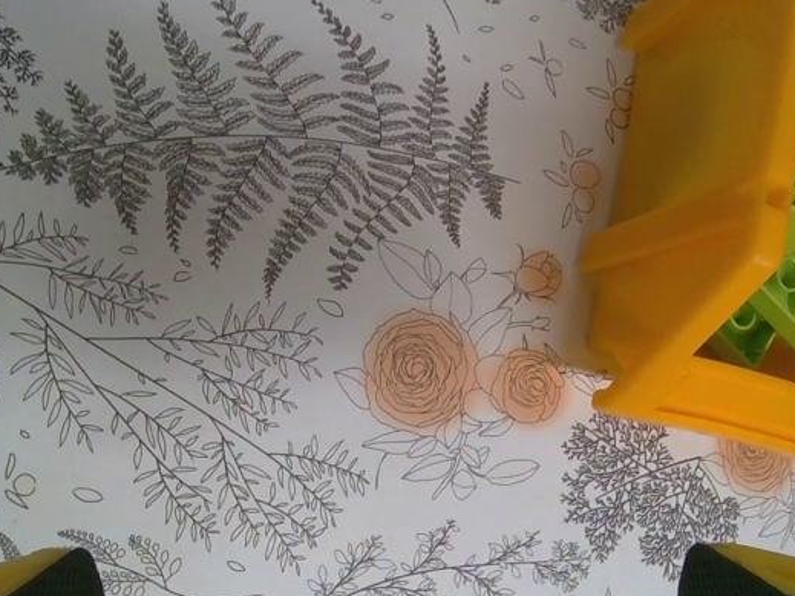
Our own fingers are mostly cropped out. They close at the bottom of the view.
how should the end effector move to reach the orange bin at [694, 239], relative to itself
(Unit: cm) Number only. Use signs: + is right and down and forward.

8.4, -3.0, 8.9

